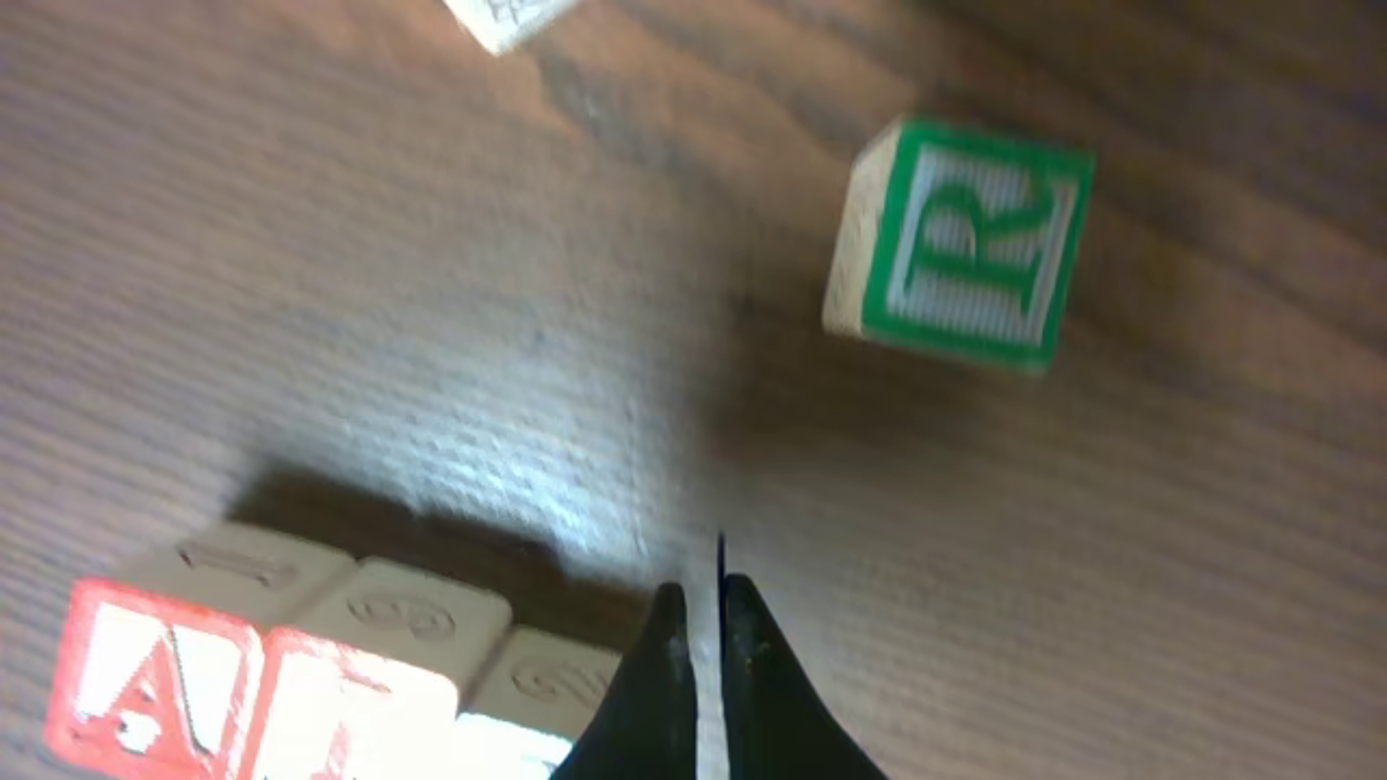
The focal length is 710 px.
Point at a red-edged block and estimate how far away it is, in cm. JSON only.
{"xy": [161, 659], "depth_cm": 10.6}
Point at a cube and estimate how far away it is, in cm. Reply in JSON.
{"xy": [378, 659], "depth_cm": 10.6}
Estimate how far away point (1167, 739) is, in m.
0.133
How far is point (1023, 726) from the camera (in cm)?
13.4
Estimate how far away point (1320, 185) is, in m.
0.123
